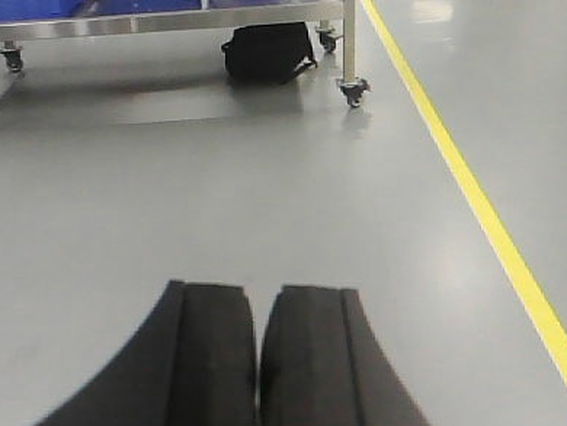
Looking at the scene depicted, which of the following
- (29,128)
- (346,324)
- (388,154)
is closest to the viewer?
(346,324)

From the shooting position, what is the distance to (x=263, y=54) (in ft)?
9.053

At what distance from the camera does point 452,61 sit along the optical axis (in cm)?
295.3

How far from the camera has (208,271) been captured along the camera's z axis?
171.6cm

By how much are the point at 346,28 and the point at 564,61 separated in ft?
3.346

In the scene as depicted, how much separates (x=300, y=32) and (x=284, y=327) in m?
2.788

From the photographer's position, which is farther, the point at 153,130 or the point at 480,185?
the point at 153,130

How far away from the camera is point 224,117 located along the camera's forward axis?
2.535m

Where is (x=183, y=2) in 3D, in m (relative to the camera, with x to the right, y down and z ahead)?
(-0.354, -0.753, 2.519)

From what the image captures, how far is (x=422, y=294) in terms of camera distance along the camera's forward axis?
5.345 feet

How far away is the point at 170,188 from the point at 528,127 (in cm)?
117.5

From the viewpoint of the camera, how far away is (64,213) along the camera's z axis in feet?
6.477

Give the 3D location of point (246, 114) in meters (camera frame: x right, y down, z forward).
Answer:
(-0.131, -0.353, 2.542)

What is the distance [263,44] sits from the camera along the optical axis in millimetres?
2753

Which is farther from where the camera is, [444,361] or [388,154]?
[388,154]

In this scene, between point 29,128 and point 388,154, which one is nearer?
point 388,154

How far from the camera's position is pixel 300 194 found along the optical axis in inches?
79.82

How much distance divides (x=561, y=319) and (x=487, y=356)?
216 mm

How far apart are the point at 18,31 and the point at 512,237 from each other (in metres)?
1.680

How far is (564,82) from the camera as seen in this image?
2708 millimetres

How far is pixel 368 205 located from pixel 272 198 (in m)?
0.266

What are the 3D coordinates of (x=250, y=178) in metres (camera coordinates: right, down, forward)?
(-0.097, -0.104, 2.125)

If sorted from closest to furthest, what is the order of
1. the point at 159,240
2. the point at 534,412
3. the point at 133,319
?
the point at 534,412 < the point at 133,319 < the point at 159,240
